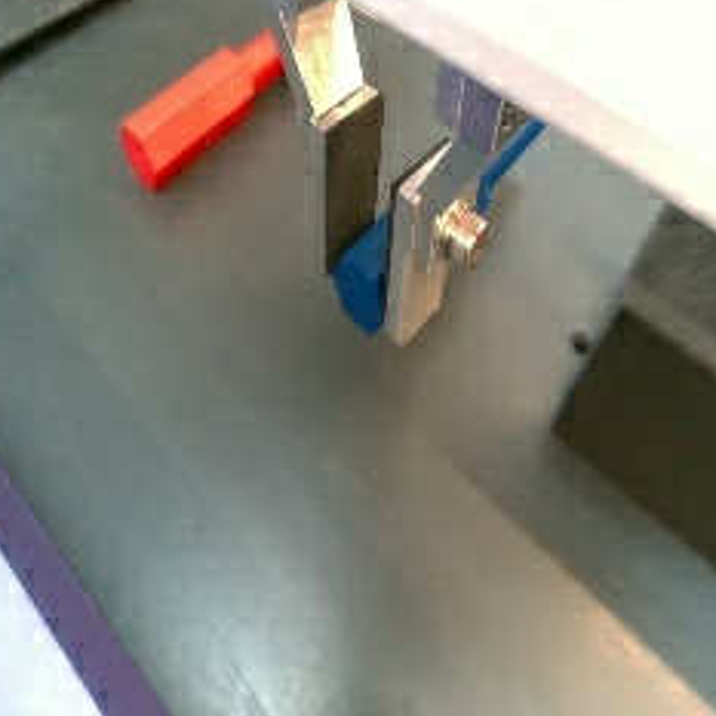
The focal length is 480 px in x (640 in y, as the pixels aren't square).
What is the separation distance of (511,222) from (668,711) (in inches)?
5.27

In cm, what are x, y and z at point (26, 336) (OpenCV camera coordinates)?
(-11.6, -0.6, 16.4)

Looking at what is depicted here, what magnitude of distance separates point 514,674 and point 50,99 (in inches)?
10.24

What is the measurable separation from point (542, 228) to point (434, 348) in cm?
6.7

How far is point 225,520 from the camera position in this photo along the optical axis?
0.139 meters

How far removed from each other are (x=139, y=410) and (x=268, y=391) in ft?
0.137

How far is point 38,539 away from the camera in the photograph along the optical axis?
0.128 m

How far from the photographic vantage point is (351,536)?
13.9cm

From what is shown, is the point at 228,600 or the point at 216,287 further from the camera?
the point at 216,287

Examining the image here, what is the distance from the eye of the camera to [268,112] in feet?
0.734

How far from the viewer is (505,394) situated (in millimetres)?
162

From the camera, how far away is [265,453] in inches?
5.85

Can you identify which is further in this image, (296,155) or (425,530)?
(296,155)

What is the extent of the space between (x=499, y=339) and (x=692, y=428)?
0.063 m

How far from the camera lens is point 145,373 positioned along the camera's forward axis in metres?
0.159

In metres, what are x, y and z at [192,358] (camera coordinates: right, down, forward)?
(-0.057, 0.000, 0.163)

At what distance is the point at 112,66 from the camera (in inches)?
9.30

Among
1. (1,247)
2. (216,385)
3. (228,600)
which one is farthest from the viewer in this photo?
(1,247)

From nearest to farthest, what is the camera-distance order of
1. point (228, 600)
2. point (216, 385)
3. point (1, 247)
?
point (228, 600) → point (216, 385) → point (1, 247)

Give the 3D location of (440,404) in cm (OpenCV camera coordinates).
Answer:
(2.7, 1.1, 15.9)

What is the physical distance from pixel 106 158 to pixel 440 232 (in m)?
0.160

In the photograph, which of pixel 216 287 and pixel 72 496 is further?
pixel 216 287

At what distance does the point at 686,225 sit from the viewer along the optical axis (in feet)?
0.551
